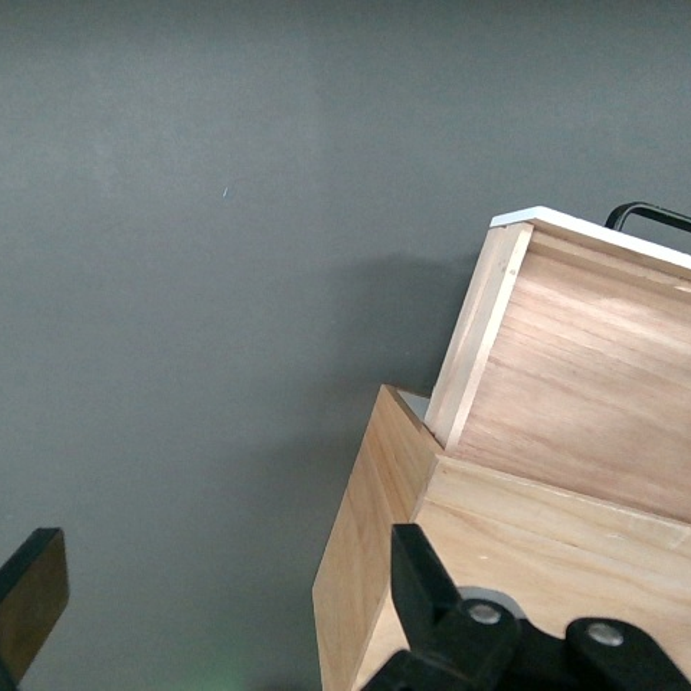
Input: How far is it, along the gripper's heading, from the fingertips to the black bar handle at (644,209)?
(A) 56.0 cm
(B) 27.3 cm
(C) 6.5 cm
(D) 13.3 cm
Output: B
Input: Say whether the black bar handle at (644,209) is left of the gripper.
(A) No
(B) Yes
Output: A
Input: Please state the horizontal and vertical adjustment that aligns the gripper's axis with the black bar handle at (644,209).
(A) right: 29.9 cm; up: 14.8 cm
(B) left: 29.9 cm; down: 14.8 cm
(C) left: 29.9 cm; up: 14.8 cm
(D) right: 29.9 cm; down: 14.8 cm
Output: A
